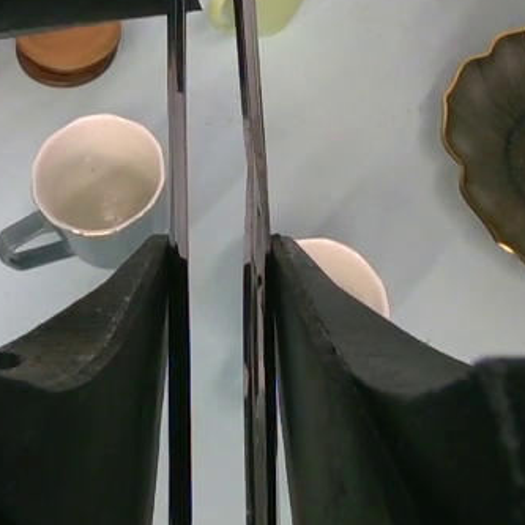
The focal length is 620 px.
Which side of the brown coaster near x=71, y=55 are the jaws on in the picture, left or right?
right
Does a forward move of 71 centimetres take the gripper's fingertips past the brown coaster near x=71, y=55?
yes
